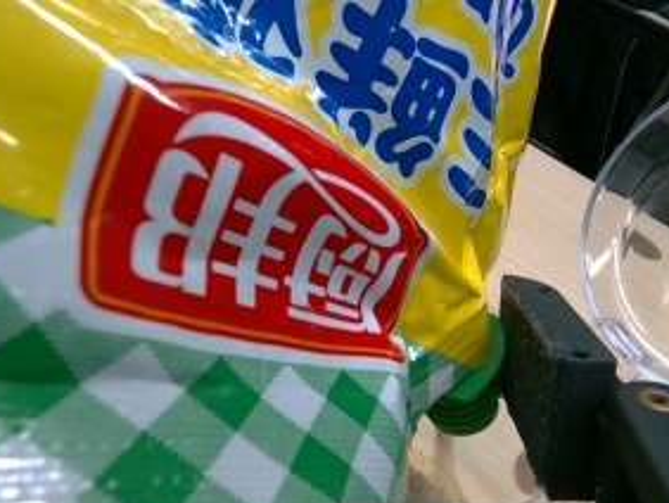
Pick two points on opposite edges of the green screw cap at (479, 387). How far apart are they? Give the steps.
Physical size ~ 2.0 cm
Edges: (450, 432), (504, 349)
Apparent size = sqrt((504 - 450)**2 + (432 - 349)**2) = 99 px
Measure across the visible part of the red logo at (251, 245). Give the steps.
Physical size ~ 2.6 cm
Edges: (228, 335), (284, 117)
Apparent size = sqrt((284 - 228)**2 + (335 - 117)**2) = 225 px
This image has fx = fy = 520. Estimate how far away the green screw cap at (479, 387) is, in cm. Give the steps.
Depth = focal length * physical size / apparent size = 520 * 2.0 / 99 = 10.5 cm
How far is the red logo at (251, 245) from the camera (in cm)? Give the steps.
Depth = focal length * physical size / apparent size = 520 * 2.6 / 225 = 6.0 cm
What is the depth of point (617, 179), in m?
0.148
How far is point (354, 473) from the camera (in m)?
0.063
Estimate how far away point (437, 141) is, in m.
0.082
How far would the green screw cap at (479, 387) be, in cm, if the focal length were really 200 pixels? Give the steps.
Depth = focal length * physical size / apparent size = 200 * 2.0 / 99 = 4.0 cm
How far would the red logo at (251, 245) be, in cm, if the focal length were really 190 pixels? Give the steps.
Depth = focal length * physical size / apparent size = 190 * 2.6 / 225 = 2.2 cm
